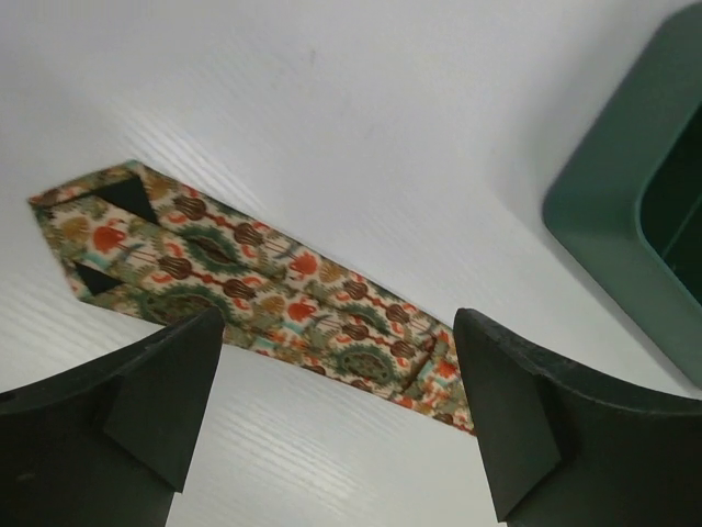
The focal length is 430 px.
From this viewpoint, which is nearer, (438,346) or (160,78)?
(160,78)

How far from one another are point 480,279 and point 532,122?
0.121 meters

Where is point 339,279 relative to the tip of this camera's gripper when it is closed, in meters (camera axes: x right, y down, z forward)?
(-0.003, -0.010, 0.122)

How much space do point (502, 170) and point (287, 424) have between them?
228mm

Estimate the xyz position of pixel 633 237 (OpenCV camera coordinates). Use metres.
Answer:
(0.162, -0.019, 0.246)

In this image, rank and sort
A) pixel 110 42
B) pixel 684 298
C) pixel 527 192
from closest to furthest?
pixel 110 42, pixel 684 298, pixel 527 192

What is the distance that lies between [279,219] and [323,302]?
5.8cm

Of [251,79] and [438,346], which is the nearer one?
[251,79]

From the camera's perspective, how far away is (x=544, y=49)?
1.011 ft

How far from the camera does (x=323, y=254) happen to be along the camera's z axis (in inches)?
10.61

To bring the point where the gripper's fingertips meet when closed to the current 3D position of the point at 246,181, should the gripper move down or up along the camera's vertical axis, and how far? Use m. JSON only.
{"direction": "up", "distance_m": 0.067}

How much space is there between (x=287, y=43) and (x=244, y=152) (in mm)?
69

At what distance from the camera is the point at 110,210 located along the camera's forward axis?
0.224 metres

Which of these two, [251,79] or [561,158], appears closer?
[251,79]

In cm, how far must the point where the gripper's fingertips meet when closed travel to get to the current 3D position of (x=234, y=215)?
12.5

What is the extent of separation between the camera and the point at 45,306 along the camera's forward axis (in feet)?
0.727

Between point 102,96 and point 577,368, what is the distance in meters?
0.246

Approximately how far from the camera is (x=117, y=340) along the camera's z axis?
0.235 metres

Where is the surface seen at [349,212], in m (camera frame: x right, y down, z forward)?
(-0.003, -0.036, 0.272)

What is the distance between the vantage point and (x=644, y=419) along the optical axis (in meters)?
0.053

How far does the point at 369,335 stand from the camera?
0.921 ft

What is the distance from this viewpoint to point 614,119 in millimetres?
309

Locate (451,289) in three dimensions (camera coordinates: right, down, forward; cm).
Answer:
(6.9, 1.4, 30.3)

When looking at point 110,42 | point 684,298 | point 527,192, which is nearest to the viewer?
point 110,42

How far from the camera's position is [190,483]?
0.839 feet

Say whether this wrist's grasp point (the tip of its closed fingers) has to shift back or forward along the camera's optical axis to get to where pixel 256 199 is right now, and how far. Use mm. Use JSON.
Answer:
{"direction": "forward", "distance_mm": 102}

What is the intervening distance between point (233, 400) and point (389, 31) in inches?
9.78
